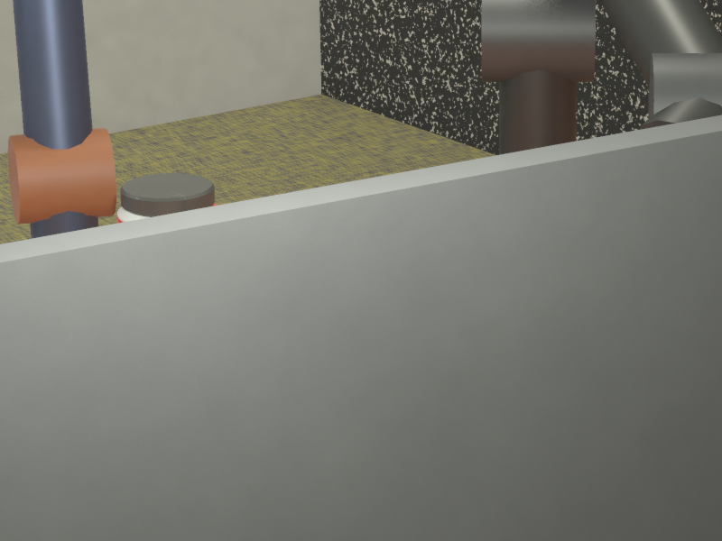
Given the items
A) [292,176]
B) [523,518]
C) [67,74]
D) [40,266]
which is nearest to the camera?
[40,266]

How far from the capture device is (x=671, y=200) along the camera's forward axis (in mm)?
1032

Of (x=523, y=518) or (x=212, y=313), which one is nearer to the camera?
(x=212, y=313)

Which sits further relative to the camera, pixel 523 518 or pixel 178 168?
pixel 178 168

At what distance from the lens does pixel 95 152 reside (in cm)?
193.5

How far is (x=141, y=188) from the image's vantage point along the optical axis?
73.35 inches

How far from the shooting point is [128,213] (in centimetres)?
185.7

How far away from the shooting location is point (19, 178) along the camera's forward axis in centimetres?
191.8

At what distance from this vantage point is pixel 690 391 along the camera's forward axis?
41.96 inches

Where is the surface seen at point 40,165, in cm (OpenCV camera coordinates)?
(-24.8, -8.1, 192.3)

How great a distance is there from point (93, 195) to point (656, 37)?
454 mm

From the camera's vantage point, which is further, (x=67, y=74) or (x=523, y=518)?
(x=67, y=74)

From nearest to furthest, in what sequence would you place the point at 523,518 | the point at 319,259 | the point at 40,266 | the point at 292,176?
1. the point at 40,266
2. the point at 319,259
3. the point at 523,518
4. the point at 292,176

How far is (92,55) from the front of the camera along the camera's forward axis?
218.85 inches

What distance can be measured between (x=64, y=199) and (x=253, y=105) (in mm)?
3923

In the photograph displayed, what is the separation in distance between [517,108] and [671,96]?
1.061ft

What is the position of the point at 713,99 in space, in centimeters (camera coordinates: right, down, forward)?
(26.4, -12.8, 186.8)

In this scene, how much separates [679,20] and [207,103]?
3882mm

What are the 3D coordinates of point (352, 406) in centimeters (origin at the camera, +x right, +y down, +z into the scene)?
(-0.3, 5.3, 97.7)

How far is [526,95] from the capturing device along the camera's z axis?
7.126 feet

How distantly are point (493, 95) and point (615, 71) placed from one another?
0.42m

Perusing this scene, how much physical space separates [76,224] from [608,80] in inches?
126.11

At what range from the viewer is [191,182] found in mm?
1877
